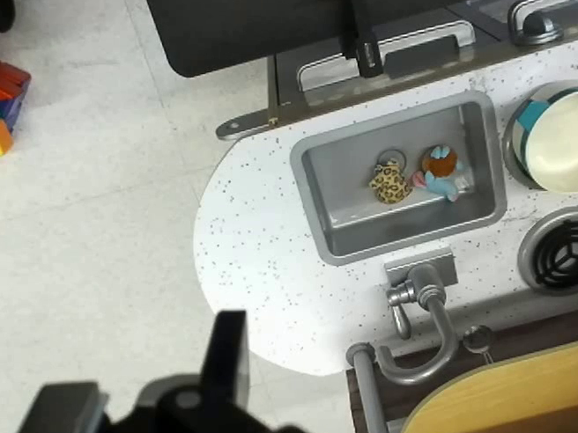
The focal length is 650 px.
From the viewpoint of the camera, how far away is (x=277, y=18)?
55.8 centimetres

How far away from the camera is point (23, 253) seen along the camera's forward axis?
1574mm

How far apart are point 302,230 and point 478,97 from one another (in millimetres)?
279

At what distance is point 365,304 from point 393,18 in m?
0.465

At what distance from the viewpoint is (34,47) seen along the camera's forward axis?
1.365 m

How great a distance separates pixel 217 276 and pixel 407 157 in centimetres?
30.8

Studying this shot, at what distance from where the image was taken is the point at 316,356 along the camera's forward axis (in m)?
0.957

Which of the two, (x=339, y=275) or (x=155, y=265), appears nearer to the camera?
(x=339, y=275)

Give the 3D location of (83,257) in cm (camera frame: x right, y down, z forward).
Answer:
(-49.5, 10.1, 158.1)

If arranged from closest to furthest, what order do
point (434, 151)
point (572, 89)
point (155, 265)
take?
point (572, 89) → point (434, 151) → point (155, 265)

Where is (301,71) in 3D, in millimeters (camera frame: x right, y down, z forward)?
(19, -206, 938)

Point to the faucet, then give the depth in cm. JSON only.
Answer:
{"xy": [444, 327], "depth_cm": 81.5}

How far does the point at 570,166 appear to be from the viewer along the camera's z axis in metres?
0.754

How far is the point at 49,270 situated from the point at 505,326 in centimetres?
112.4

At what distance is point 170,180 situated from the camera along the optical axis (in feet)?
4.915

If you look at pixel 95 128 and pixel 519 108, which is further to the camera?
pixel 95 128

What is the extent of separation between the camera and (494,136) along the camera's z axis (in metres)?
0.794

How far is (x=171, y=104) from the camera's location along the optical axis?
4.658 ft
